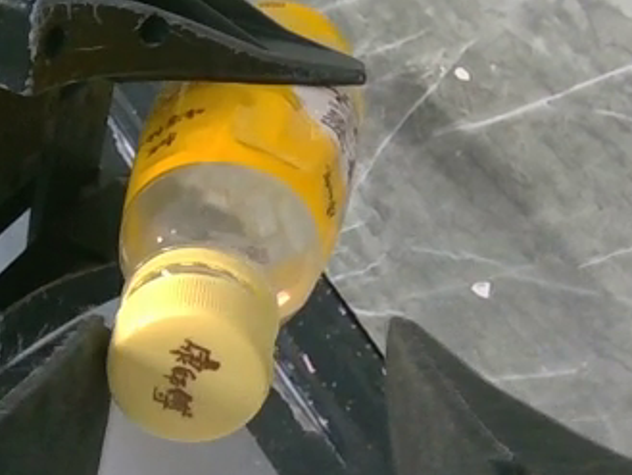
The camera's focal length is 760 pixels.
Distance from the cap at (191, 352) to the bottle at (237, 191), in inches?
1.9in
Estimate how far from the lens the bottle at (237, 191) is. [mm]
168mm
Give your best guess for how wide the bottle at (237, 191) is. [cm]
4.8cm
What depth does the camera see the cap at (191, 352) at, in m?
0.130m
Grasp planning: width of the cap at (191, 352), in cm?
2.8cm
